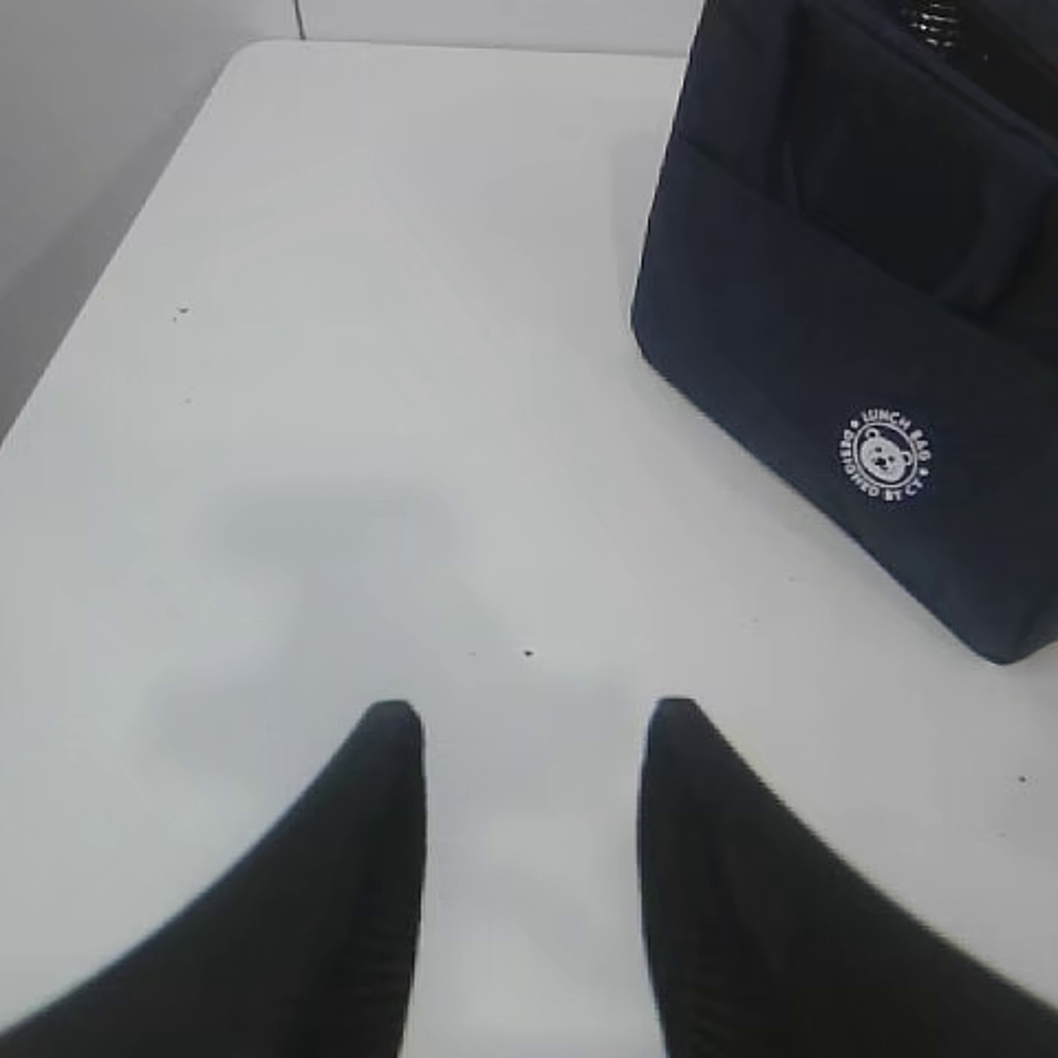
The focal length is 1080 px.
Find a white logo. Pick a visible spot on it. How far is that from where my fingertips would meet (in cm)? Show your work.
Where the fingertips would meet: at (531, 778), depth ≈ 12.0 cm
White logo: at (887, 452), depth ≈ 36.2 cm
Ahead = object depth - fingertip depth = 36.2 - 12.0 = 24.2 cm
Right of the fingertips ≈ 12.3 cm
Down from the fingertips ≈ -4.5 cm
Total distance = √(ahead² + right² + down²) = √(24.2² + 12.3² + (-4.5)²) = 27.5 cm
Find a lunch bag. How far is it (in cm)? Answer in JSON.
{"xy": [931, 270], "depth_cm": 32.4}
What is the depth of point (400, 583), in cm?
39.5
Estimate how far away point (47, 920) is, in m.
0.319
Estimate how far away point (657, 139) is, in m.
0.572
